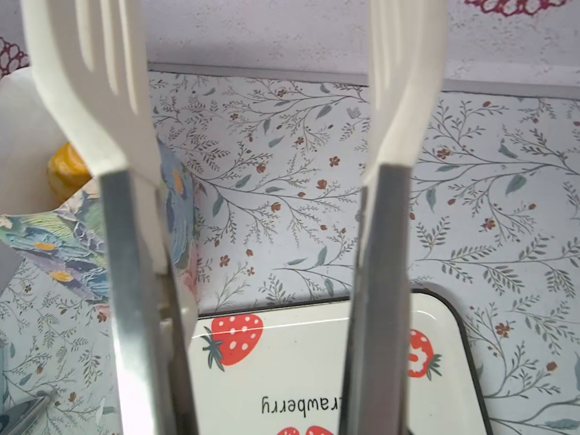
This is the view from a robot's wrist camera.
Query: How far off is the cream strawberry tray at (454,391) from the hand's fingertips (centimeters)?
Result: 35.4 centimeters.
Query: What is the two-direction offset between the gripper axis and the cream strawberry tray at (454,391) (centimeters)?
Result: 19.1 centimeters right; 23.7 centimeters down.
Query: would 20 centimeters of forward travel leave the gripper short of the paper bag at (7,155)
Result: Yes.
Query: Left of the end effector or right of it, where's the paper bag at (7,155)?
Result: Left.
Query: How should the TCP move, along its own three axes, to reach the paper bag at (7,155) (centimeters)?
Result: 29.3 centimeters left; 5.3 centimeters down; 33.1 centimeters forward.
